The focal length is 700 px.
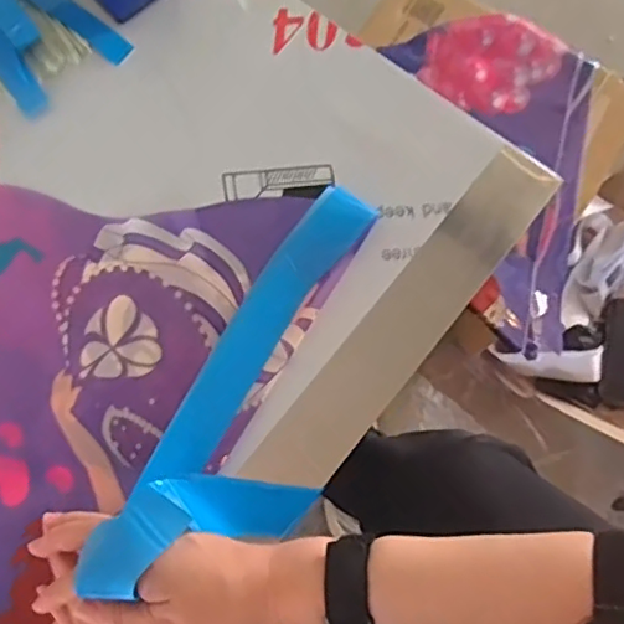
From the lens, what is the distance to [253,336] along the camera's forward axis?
54.9cm

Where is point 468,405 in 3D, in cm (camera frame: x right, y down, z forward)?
(20.9, 13.4, 100.4)

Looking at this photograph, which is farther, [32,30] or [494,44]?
[494,44]

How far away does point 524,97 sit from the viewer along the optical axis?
3.319 feet

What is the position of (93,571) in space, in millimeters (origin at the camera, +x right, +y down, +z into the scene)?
(-129, 153, 386)

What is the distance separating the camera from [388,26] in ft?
3.341

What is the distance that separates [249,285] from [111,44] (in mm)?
252

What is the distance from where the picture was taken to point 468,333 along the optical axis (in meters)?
1.050

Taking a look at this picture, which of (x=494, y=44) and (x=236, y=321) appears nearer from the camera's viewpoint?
(x=236, y=321)

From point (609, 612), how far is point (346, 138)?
1.373ft

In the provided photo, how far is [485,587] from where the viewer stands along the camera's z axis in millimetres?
358

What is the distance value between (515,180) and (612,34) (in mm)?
696

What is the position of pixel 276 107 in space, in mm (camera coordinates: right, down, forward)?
(-36, -173, 629)

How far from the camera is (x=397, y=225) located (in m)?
0.598

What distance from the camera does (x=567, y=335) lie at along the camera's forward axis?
39.38 inches

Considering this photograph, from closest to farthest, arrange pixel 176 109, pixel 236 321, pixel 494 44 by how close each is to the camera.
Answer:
pixel 236 321, pixel 176 109, pixel 494 44

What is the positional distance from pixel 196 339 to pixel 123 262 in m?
0.090

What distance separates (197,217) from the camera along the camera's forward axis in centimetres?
58.4

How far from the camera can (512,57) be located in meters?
1.038

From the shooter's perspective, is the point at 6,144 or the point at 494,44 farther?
the point at 494,44

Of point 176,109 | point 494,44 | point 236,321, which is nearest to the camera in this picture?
point 236,321

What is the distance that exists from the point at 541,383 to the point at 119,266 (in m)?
0.670

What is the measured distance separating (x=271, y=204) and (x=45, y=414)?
0.252m
